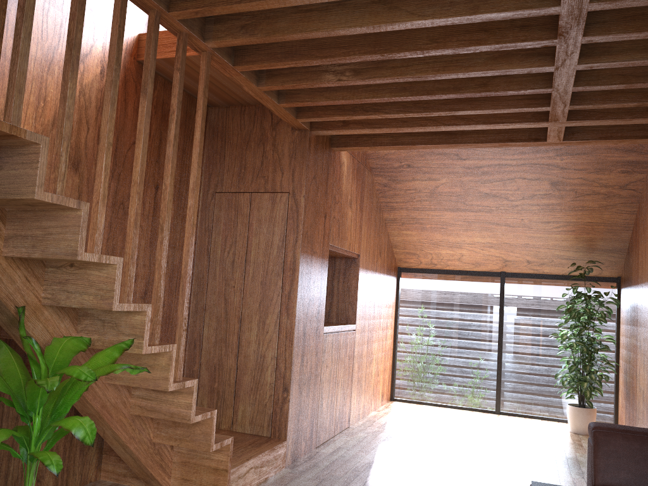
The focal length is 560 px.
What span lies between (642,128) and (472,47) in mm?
1789

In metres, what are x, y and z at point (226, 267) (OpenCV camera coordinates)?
(-0.77, 0.15, 4.01)

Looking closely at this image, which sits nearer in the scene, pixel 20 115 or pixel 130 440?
pixel 20 115

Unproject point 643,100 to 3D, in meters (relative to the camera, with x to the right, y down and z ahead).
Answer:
(1.67, -0.78, 3.02)

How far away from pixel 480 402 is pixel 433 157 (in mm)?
2861

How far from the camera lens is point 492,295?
631cm

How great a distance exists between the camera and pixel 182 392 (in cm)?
268

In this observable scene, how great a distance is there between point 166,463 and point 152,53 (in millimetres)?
2121

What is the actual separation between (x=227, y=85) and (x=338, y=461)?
8.84 feet

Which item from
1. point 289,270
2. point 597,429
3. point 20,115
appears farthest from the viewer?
point 289,270

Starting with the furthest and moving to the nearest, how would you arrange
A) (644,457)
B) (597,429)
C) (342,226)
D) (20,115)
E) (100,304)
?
(342,226), (597,429), (644,457), (100,304), (20,115)

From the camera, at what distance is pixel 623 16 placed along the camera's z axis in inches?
91.0

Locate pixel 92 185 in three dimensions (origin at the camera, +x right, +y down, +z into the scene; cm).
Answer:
(-134, -34, 313)

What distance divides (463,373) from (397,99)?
400 cm

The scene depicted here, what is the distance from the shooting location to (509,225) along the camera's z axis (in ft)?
18.5

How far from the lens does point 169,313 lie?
3841mm

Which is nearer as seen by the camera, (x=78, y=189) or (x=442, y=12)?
(x=442, y=12)

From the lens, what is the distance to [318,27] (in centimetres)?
246

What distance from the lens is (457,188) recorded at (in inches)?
212

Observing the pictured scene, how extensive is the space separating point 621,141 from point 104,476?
3.84 m

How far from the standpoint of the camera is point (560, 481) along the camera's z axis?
383 cm

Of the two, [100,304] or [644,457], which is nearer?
[100,304]

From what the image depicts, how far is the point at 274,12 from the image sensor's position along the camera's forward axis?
8.34 feet
